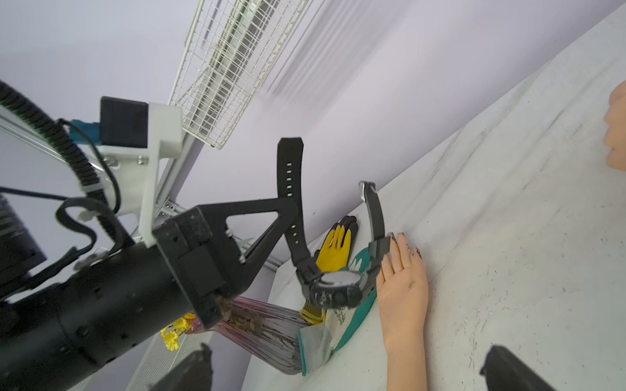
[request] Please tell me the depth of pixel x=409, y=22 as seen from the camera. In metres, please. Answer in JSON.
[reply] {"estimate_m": 0.432}
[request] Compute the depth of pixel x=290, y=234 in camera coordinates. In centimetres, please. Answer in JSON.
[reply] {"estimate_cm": 25.5}
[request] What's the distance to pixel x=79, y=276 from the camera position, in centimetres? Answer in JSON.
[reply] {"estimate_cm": 18.9}
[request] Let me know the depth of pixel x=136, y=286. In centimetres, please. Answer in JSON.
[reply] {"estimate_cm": 18.6}
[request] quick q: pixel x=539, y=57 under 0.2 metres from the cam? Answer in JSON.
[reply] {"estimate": false}
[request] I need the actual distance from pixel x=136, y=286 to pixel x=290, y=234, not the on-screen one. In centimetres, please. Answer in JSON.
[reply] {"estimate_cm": 11.3}
